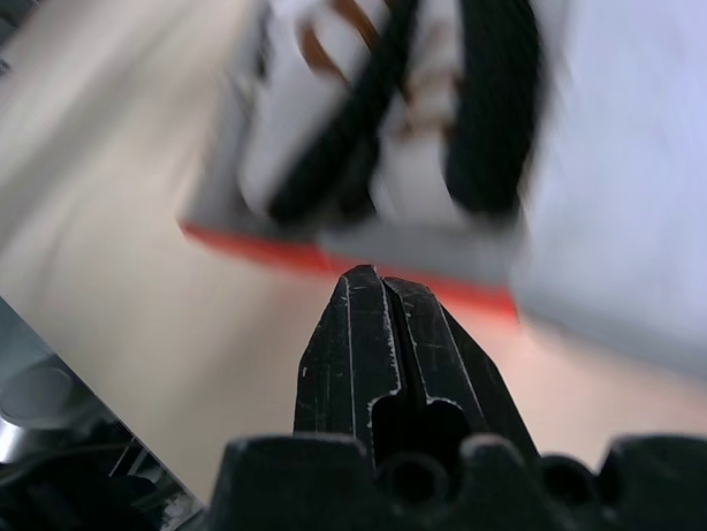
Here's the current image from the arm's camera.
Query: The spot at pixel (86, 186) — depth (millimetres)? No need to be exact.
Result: 343 mm
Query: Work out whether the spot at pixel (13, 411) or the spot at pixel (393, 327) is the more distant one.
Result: the spot at pixel (13, 411)
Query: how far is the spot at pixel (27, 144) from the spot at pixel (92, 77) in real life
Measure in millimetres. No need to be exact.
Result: 82 mm
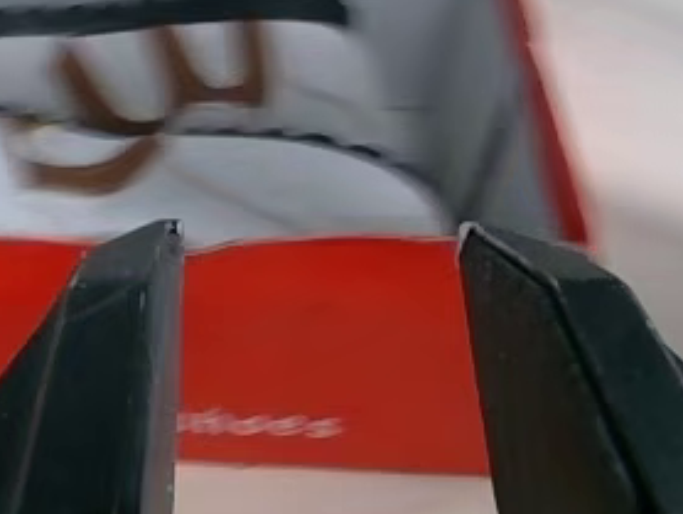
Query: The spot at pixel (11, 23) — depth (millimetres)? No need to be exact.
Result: 258 mm
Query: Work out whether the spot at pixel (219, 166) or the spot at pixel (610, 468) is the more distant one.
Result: the spot at pixel (219, 166)
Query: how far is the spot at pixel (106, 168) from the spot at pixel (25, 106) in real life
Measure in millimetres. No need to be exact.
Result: 34 mm
